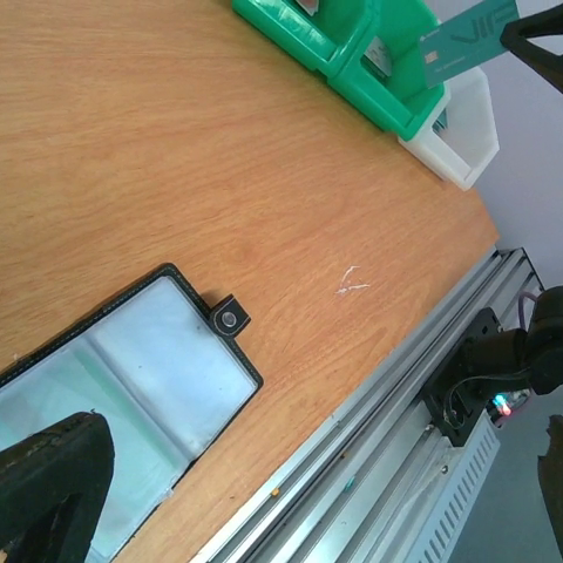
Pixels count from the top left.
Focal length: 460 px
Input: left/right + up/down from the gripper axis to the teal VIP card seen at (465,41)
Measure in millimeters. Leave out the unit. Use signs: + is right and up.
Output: +114, +84
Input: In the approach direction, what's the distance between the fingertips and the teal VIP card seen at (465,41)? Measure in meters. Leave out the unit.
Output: 0.365
